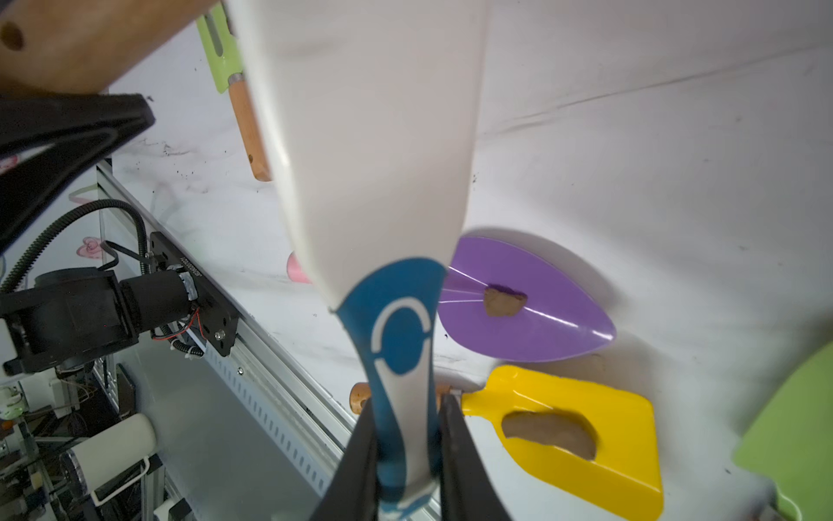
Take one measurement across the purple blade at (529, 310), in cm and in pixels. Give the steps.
Real size ≈ 6.3 cm
Edges: (512, 361), (546, 261)
Apparent size = √((546 - 512)² + (361 - 261)²) = 106 px
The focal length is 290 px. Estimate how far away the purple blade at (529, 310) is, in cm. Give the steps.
Distance = focal length × real size / apparent size = 290 × 6.3 / 106 = 17.2 cm
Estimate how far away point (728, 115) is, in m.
0.12
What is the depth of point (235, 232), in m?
0.32
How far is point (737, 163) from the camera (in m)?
0.12
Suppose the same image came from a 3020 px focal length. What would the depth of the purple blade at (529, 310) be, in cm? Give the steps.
Distance = focal length × real size / apparent size = 3020 × 6.3 / 106 = 179.5 cm
